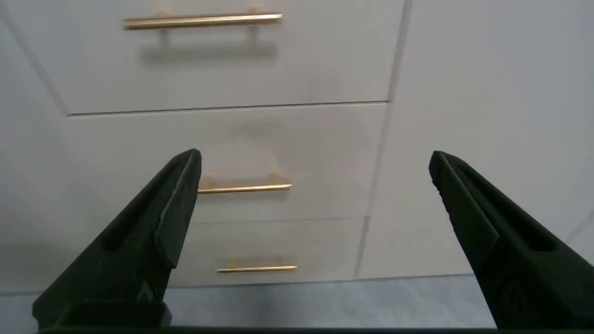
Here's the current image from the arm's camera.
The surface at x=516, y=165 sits 44.4 cm from the camera.
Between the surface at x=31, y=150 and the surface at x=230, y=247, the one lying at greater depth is the surface at x=230, y=247.
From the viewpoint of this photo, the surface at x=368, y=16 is 28.0 cm away.
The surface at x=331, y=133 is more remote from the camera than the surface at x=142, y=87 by 5.9 cm.
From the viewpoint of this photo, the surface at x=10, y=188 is 43.0 cm away.
